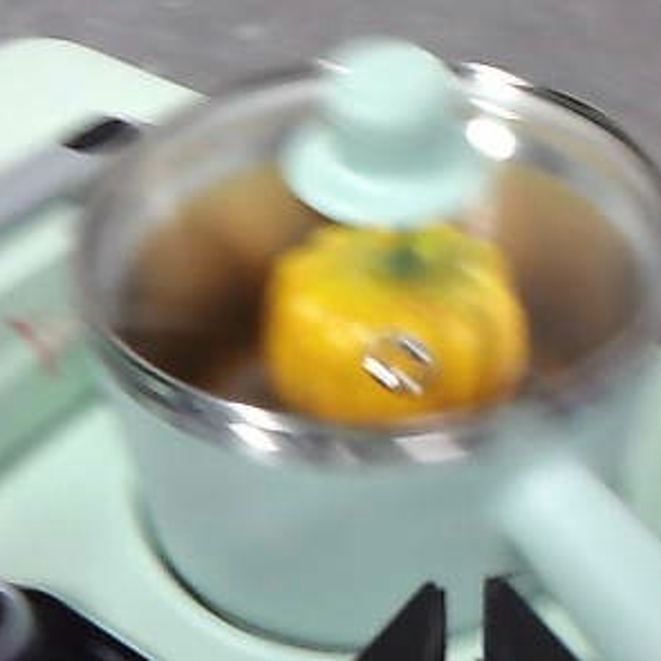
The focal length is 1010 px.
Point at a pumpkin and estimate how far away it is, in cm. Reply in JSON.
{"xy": [390, 326], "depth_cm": 29.7}
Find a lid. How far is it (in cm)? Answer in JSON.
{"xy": [520, 187], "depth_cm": 31.4}
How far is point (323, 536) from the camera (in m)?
0.24
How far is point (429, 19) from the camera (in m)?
0.67
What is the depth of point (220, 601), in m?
0.28
